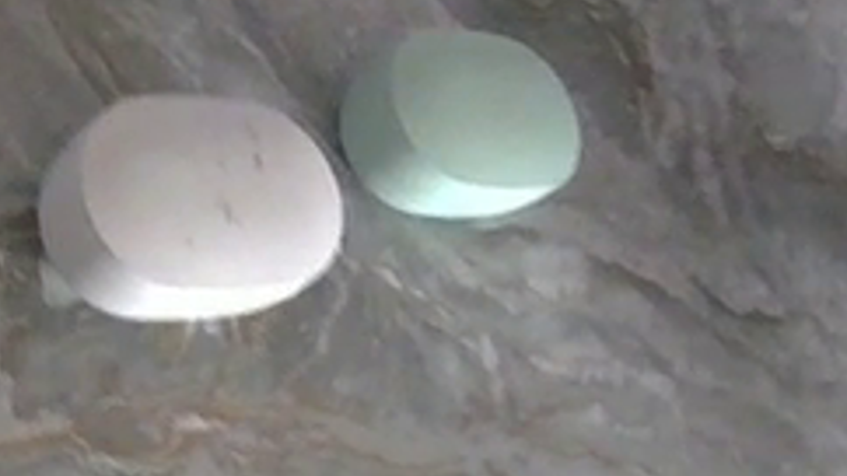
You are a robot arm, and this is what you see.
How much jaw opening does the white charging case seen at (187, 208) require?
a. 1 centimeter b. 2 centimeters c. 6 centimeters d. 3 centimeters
c.

